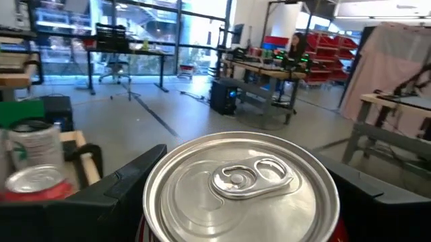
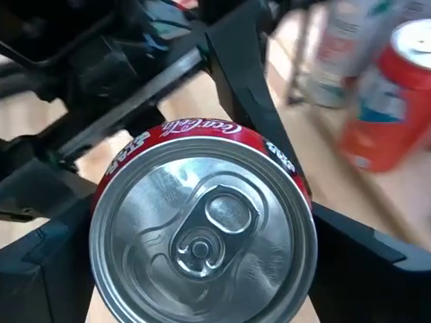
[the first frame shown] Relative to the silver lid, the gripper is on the right.
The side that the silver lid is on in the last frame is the right.
